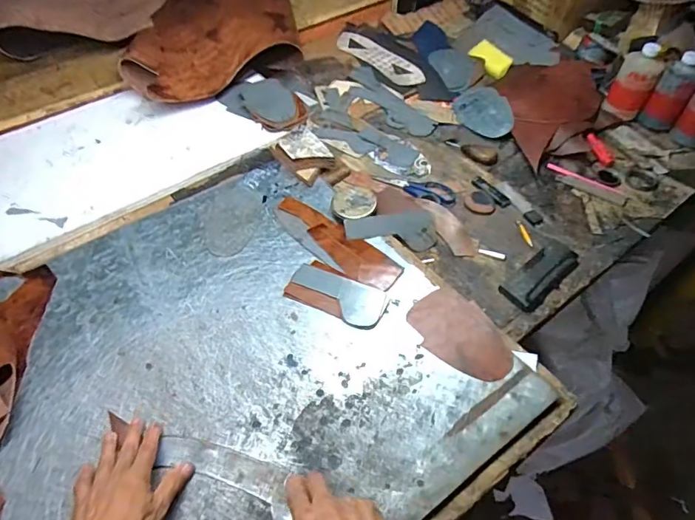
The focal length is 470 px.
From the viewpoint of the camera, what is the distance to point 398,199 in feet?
2.70

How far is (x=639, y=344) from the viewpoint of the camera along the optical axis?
156.0cm

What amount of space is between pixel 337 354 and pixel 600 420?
1.07 metres

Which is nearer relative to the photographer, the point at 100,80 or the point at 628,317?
the point at 100,80

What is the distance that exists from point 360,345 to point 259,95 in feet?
1.91

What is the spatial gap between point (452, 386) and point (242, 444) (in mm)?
268

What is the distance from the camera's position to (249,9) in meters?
1.00

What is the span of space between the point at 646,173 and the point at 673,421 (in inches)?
39.58

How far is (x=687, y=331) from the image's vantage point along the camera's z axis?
154.4 cm

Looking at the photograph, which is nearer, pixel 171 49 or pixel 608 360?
pixel 171 49

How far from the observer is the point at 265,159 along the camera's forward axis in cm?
88.6

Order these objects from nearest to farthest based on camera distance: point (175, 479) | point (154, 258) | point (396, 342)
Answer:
point (175, 479) → point (396, 342) → point (154, 258)

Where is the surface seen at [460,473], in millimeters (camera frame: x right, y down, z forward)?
(127, 241, 523)

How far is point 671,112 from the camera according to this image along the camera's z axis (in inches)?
37.90

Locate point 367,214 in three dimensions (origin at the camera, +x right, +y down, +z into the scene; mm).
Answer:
(34, -75, 771)

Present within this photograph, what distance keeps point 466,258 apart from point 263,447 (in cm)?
42.5

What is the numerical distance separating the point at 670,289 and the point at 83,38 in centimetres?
157.9

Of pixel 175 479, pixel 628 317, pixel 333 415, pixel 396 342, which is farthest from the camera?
pixel 628 317

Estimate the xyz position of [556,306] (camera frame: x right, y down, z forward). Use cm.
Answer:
(31.5, 7.0, 70.3)

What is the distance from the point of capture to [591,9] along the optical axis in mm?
1126

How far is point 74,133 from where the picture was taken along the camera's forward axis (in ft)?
2.96

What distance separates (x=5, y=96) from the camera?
2.979 ft

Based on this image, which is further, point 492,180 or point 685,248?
point 685,248
